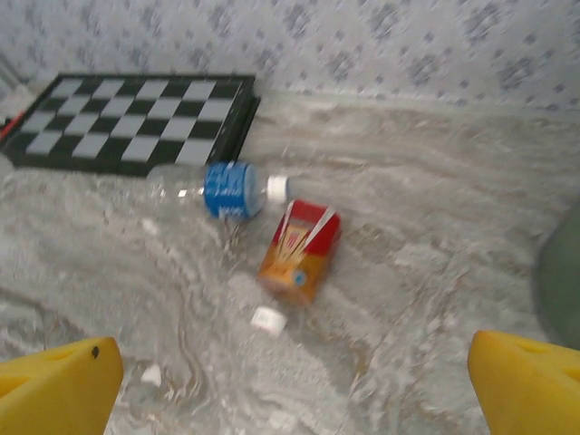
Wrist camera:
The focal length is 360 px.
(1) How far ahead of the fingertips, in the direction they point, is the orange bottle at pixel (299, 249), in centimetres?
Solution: 21.4
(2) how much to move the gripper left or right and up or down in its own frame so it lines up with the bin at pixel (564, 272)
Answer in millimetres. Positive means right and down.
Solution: [236, 100]
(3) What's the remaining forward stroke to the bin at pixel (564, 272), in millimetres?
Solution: 184
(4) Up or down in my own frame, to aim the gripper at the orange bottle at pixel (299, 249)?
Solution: down
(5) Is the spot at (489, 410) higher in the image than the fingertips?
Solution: no
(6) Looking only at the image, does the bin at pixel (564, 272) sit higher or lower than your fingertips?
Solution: higher
